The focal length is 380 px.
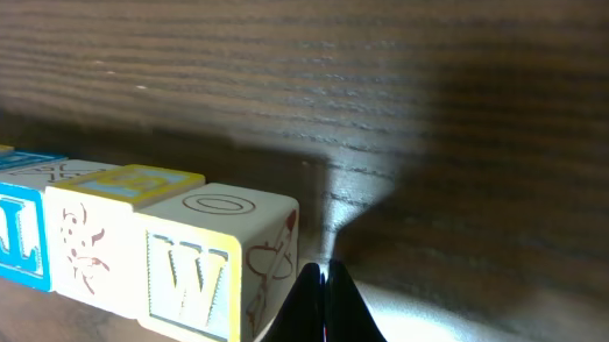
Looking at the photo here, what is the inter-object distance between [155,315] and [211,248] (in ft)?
0.081

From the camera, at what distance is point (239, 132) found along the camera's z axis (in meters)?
0.108

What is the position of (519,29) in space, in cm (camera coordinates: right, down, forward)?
(4.5, -2.9, 7.5)

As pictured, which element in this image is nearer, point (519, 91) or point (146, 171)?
point (519, 91)

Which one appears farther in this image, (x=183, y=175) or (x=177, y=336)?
(x=183, y=175)

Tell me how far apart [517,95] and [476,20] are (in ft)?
0.060

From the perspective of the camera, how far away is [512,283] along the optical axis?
8.6cm

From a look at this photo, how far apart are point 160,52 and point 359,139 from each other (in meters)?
0.066

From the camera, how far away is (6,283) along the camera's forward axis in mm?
171

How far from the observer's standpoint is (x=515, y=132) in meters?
0.080

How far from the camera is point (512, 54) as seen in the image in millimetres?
77

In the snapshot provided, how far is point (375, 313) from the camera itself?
0.335 feet

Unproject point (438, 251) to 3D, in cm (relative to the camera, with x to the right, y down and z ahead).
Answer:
(3.3, 2.0, 9.2)

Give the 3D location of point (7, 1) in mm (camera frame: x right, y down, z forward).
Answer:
(-106, -61, 135)

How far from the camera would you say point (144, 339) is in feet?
0.464

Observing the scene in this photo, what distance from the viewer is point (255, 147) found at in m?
0.106

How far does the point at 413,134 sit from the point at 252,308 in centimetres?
5.4

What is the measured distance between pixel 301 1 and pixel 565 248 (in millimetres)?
84

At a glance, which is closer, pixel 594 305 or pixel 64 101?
pixel 594 305

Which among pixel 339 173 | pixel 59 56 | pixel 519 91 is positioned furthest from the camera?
pixel 59 56

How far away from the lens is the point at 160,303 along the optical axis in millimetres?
88

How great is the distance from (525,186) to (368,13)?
5.3 cm

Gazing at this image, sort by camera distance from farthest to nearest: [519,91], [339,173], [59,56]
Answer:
[59,56] > [339,173] > [519,91]
